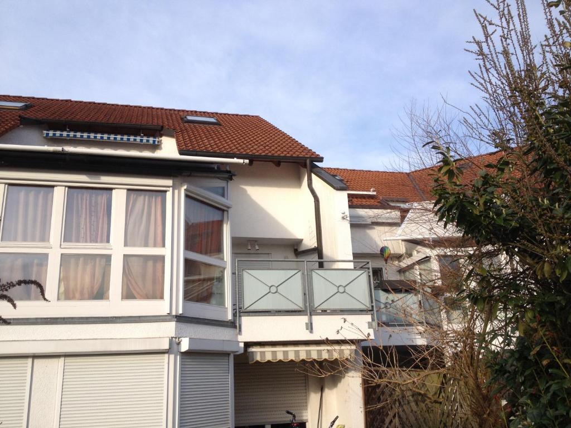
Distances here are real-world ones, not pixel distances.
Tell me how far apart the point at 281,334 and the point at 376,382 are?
221 centimetres

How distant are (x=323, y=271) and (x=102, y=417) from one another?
5.11 meters

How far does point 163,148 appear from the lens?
13.3 meters

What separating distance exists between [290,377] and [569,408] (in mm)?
8873

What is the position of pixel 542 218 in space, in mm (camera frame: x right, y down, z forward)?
(2562, 47, 5445)

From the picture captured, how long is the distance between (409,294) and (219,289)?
505 centimetres

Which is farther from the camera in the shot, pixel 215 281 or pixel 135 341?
pixel 215 281

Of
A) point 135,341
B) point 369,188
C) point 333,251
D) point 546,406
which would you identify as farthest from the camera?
point 369,188

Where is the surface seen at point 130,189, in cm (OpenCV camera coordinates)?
(-281, -45, 989)

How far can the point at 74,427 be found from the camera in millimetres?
8453

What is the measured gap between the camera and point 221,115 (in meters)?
19.5

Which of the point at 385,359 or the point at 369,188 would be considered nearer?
the point at 385,359

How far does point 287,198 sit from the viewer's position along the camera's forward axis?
563 inches

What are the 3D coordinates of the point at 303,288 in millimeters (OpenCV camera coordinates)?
(377, 1547, 11344)

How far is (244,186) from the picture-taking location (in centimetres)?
1396

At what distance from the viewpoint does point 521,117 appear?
244 inches

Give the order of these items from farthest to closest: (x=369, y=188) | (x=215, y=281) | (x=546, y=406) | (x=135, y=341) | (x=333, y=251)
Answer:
(x=369, y=188) > (x=333, y=251) > (x=215, y=281) > (x=135, y=341) > (x=546, y=406)

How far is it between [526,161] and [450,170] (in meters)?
0.89

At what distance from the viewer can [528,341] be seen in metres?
6.02

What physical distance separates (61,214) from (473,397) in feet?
24.6

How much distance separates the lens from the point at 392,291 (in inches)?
465

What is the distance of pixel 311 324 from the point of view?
1116 cm

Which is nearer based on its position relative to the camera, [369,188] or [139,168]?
[139,168]
